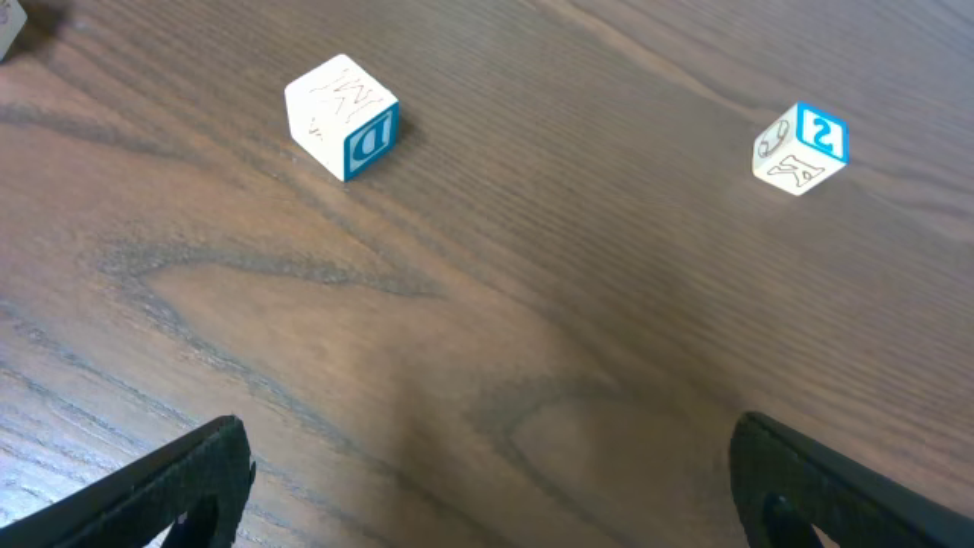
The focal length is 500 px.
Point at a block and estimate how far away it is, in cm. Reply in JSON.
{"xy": [343, 108], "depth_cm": 17.6}
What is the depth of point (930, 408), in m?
0.228
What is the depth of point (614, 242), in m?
0.223
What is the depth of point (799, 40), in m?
0.328
